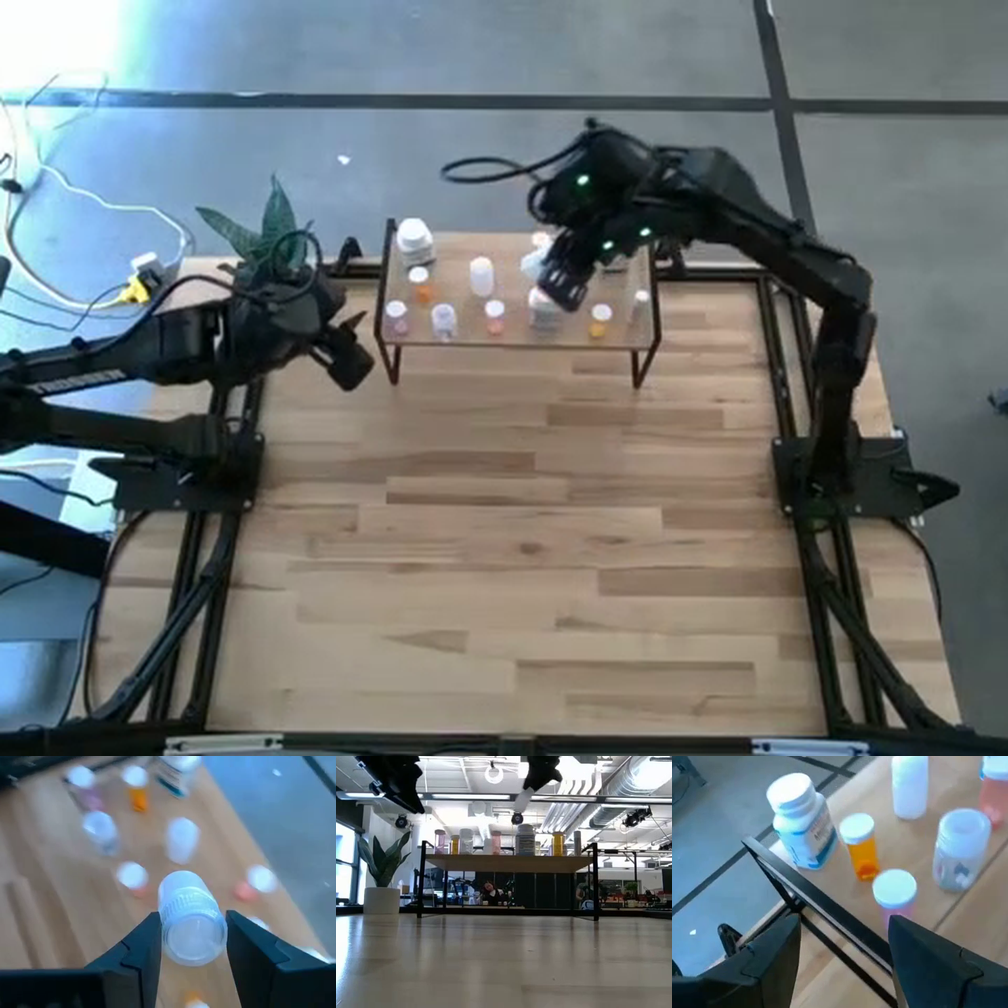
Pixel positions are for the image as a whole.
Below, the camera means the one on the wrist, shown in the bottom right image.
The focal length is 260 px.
Next: depth of the spot at pixel 862,988 minus depth of the large white labelled bottle at pixel 801,819. Answer in a sentence.
From the camera, the spot at pixel 862,988 is more distant than the large white labelled bottle at pixel 801,819 by 0.118 metres.

Estimate depth: the orange vial at pixel 861,844. Answer in a sentence.
The camera is separated from the orange vial at pixel 861,844 by 0.202 metres.

Is the spot at pixel 771,821 at a shallower depth than the spot at pixel 699,899? (yes/no)
No.

Judging from the image, how far is the orange vial at pixel 861,844 from the spot at pixel 771,821? Answer in a sentence.
Measured in 3D, the distance from the orange vial at pixel 861,844 to the spot at pixel 771,821 is 1.917 metres.

Is the spot at pixel 686,856 more in the foreground than the spot at pixel 855,950? (yes/no)
No.

Please tell me the depth of the spot at pixel 821,777 as seen from the camera. Answer in a sentence.
The distance between the lens and the spot at pixel 821,777 is 2.199 metres.

